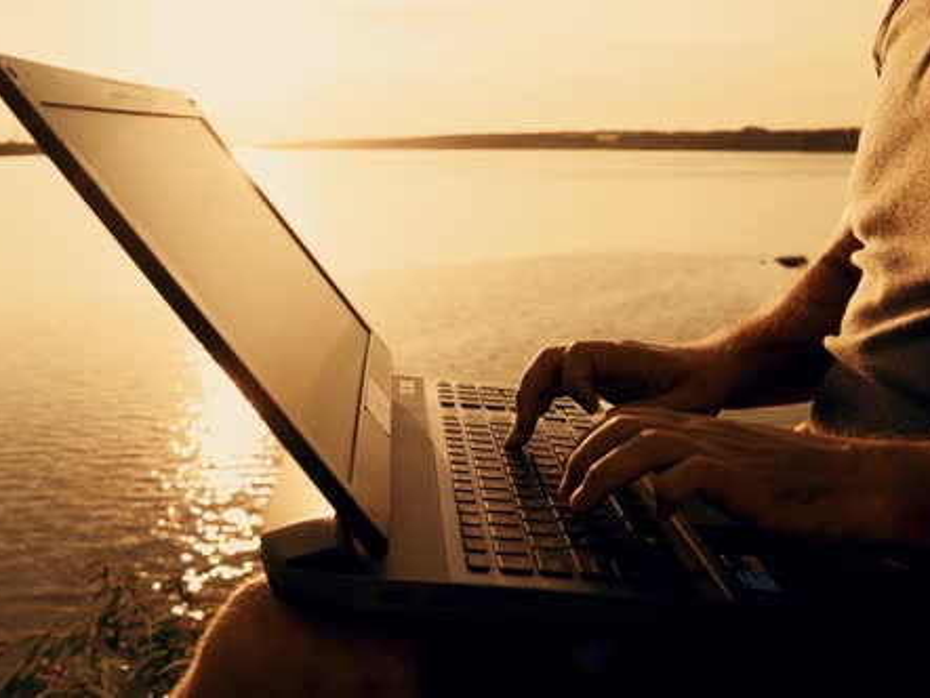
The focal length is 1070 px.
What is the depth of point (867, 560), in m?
0.560
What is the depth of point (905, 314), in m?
0.736
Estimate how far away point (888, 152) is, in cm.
80.6
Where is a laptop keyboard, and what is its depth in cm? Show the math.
Location: (531, 495)
Opposite edges: (436, 392), (636, 577)
Size in the image = sqrt((636 - 436)^2 + (577 - 392)^2) = 272 px
Actual size: about 15.8 cm
Distance from the camera = focal length * actual size / size in the image = 1070 * 15.8 / 272 = 62.2 cm
